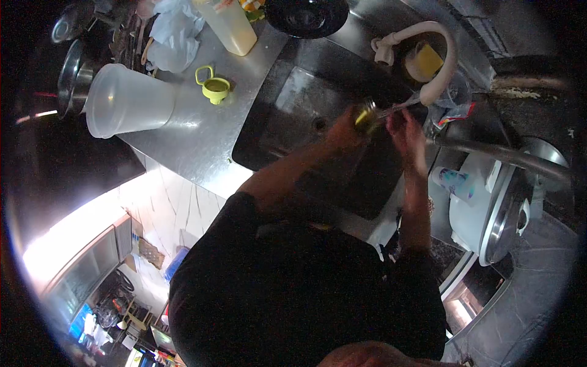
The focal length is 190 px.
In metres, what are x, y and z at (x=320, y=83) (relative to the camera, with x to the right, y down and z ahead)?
(0.095, -0.423, 0.752)

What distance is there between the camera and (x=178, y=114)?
423 mm

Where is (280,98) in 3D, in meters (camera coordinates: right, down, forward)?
(-0.077, -0.340, 0.744)

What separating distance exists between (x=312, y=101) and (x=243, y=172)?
477mm

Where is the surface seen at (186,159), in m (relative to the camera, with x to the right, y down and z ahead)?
(-0.321, -0.055, 0.463)

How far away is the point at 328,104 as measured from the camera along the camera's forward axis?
2.555 ft

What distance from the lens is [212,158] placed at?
464mm

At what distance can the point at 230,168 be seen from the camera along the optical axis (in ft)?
1.556

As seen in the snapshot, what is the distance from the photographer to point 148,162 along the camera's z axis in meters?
1.298

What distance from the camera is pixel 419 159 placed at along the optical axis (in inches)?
12.66

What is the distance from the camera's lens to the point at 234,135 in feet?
1.479

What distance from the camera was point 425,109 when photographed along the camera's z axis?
444 mm

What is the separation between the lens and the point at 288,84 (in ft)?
2.401
